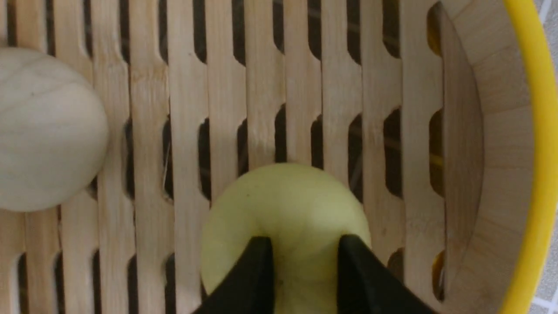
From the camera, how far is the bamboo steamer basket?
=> 14.4 cm
